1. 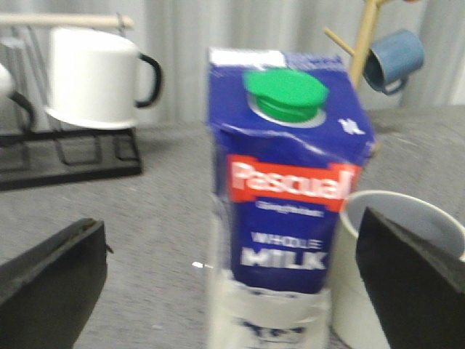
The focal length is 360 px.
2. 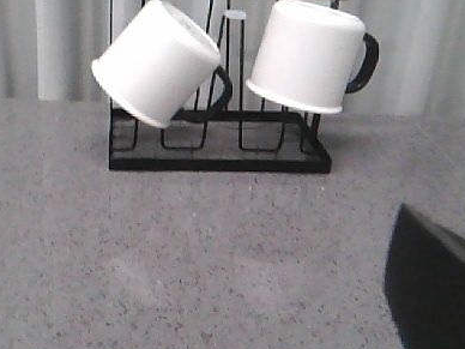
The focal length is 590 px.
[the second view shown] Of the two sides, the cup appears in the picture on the right.
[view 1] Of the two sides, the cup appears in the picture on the left.
